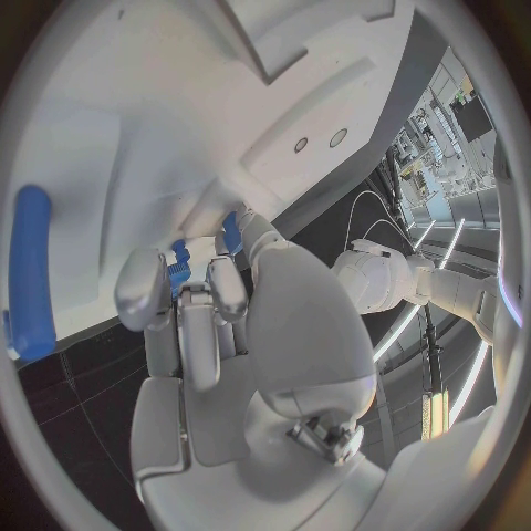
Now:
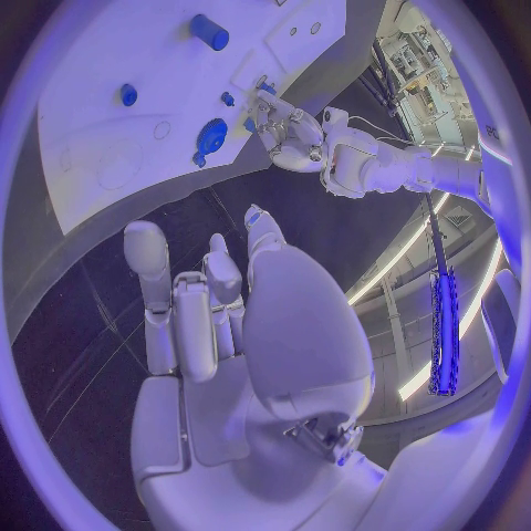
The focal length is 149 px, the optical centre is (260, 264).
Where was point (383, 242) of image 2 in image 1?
[373, 341]
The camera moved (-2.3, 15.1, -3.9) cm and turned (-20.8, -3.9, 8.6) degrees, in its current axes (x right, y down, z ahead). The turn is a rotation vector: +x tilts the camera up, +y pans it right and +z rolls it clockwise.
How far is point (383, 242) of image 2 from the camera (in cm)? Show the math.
Same point in image 1: (373, 341)
Lens distortion: too large to triangulate
Depth: about 103.2 cm
